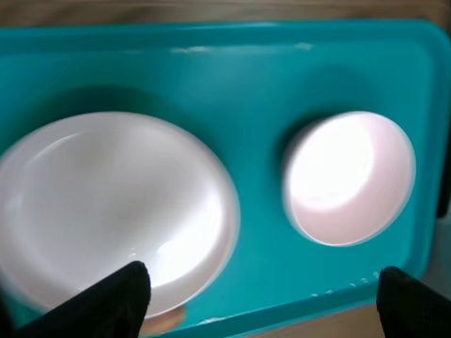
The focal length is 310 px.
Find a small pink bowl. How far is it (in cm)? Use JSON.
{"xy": [349, 178], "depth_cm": 30.8}
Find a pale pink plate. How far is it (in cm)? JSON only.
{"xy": [104, 211], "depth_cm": 24.7}
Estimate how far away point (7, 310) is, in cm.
26.0
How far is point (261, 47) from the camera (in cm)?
25.2
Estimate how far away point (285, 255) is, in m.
0.32
